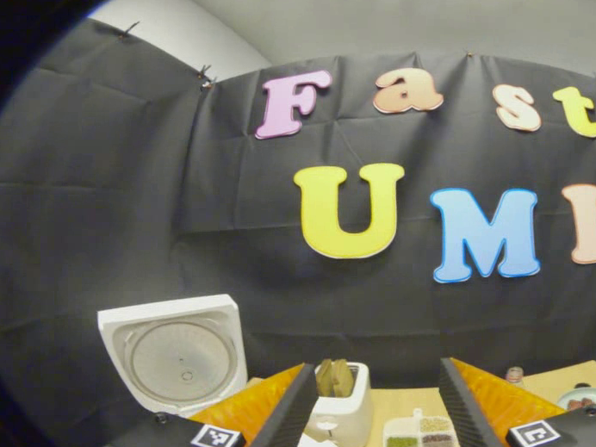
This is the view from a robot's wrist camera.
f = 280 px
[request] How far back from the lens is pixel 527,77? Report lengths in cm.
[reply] 64.6 cm.
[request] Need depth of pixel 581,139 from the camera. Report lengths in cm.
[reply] 54.8 cm.
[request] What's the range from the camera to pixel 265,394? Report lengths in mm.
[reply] 106 mm.
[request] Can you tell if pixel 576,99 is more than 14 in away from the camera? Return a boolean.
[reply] True
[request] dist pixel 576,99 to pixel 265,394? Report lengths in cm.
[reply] 134.2 cm.
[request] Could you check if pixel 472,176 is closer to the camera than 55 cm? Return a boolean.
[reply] False
